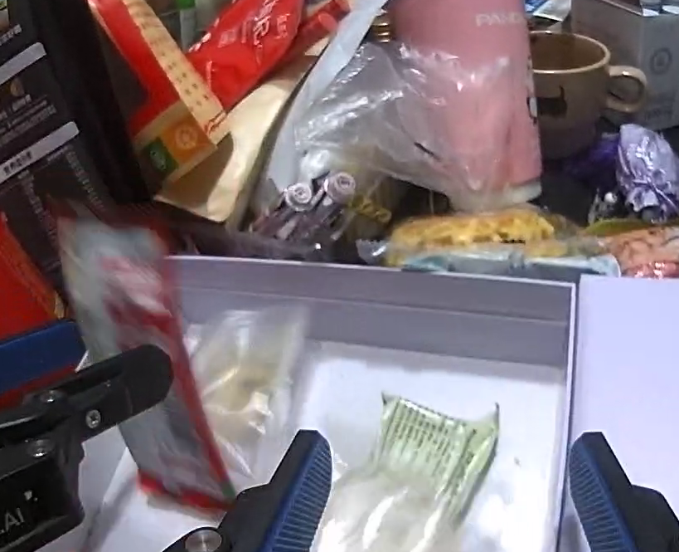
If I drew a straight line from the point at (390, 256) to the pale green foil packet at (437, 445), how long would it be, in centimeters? 8.4 cm.
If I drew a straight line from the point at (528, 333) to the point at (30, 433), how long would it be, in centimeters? 19.1 cm.
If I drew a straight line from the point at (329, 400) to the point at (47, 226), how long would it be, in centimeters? 19.3 cm.
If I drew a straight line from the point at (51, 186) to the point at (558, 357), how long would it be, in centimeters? 28.3 cm.
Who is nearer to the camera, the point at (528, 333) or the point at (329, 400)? The point at (528, 333).
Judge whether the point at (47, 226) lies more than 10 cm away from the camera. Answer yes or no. Yes.
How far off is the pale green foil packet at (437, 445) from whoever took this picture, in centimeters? 20.2 cm.
